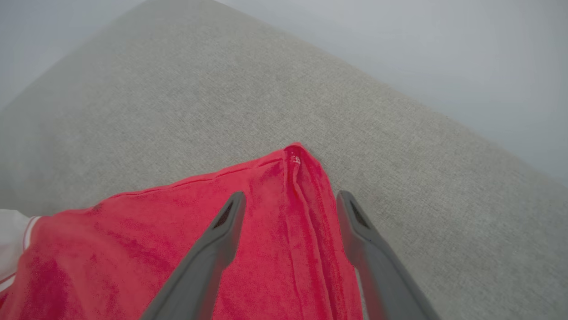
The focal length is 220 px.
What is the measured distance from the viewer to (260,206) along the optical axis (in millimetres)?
209

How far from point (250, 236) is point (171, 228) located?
0.08 meters

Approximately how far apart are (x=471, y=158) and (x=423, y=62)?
0.514 feet

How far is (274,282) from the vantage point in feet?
0.60

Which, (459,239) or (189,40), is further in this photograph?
(189,40)

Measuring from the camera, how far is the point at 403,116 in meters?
0.25

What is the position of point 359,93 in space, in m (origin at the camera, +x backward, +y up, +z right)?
(-0.268, 0.079, 0.090)

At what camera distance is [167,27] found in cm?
36.9

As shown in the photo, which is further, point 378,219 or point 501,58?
point 501,58

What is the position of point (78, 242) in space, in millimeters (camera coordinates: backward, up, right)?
(-205, -78, -193)

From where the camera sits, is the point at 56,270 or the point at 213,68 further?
the point at 213,68

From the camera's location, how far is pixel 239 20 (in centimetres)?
35.4

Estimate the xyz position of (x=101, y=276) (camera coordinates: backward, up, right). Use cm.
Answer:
(-19.2, -10.2, -16.1)

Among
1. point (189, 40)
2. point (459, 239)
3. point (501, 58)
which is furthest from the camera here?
point (189, 40)

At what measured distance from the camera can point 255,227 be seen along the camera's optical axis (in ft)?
0.66

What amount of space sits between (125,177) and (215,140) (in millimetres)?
104

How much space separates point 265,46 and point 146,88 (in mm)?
172

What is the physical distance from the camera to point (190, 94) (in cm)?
28.4

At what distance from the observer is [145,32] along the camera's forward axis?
0.37 m

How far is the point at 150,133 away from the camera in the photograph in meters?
0.26

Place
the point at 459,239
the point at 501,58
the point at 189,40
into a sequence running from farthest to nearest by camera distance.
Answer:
the point at 189,40 → the point at 501,58 → the point at 459,239

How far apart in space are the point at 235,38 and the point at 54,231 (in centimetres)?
31.6

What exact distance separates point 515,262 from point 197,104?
346 mm
